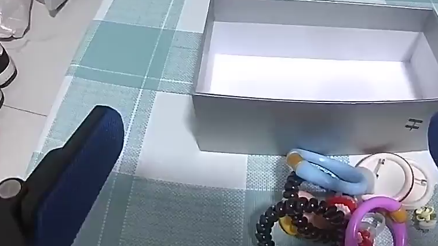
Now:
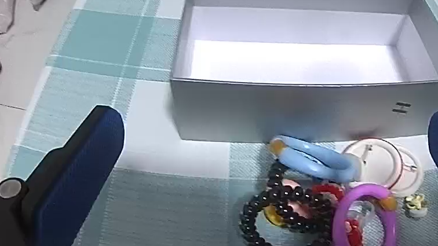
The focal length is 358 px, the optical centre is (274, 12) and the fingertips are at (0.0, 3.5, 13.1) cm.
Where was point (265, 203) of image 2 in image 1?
[281, 214]
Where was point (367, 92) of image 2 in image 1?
[380, 108]
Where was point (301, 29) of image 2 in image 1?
[318, 45]
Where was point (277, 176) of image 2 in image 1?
[293, 188]
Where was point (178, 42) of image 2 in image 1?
[199, 56]
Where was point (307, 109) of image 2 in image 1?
[323, 123]
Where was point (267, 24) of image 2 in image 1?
[286, 40]
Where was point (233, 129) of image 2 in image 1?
[251, 142]
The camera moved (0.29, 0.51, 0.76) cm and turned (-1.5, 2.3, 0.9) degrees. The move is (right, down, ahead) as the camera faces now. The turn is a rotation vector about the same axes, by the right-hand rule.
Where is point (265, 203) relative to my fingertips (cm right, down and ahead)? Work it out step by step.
Match in image 1: (281, 214)
Lens distortion: too large to triangulate
Estimated depth: about 17.0 cm
Right of the camera: about -0.5 cm
Down from the camera: about 10.1 cm
Offset = (right, down, depth) - fingertips = (-0.5, 10.1, 17.0) - (0.0, 3.5, 13.1) = (-0.5, 6.6, 3.9) cm
Would the fingertips close on that exact spot? no
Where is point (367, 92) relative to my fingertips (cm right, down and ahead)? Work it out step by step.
Match in image 1: (380, 108)
Lens distortion: small
Without the rotation = (380, 108) rotated by (1.5, -2.3, -0.9) degrees = (365, 95)
Shift in y = 95 - 92 = 3 px, too small to triangulate
Estimated depth: about 19.8 cm
Right of the camera: about 5.3 cm
Down from the camera: about 4.6 cm
Offset = (right, down, depth) - fingertips = (5.3, 4.6, 19.8) - (0.0, 3.5, 13.1) = (5.3, 1.1, 6.7) cm
Would the fingertips close on that exact spot? no
